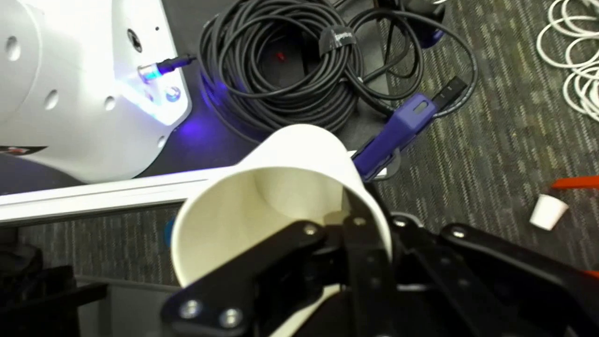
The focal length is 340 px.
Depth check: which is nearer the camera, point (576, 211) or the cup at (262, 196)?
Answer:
the cup at (262, 196)
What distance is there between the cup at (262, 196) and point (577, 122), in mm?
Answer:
about 1382 mm
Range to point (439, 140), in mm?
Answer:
about 1226 mm
